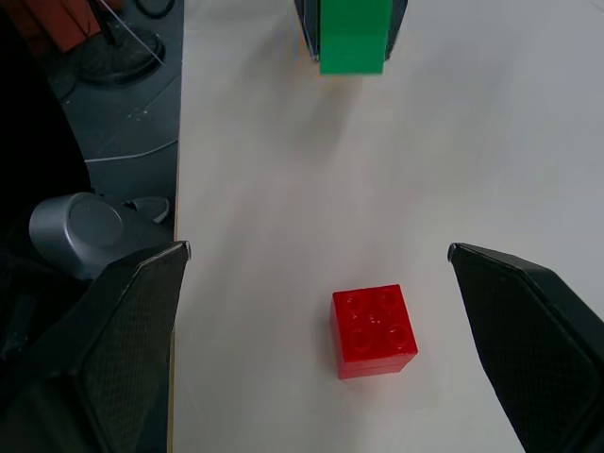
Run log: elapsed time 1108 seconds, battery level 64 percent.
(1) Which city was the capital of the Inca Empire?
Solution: Cusco
(2) what depth is the point at [329, 120] at
[centimetres] Round it. Spell it out.
Solution: twenty-seven centimetres
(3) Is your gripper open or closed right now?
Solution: It's open.
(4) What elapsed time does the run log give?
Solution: 1108 seconds
(5) The red cube at [375, 330] is how far from the camera? [centimetres] Round it. Spell it out.
Solution: fifteen centimetres
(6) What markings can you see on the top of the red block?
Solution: Its top has four round studs arranged in a two-by-two grid.
(7) In this image, is the green cube at [351, 39] over 35 centimetres away from the camera? Return a boolean.
Solution: false
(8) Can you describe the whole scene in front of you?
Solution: I'm looking down at a pale tabletop with a red block on it, between two dark gripper fingers. A green block-like object is at the top edge, partly cut off. To the left, beyond the table, there is a dark floor with cables and some equipment.
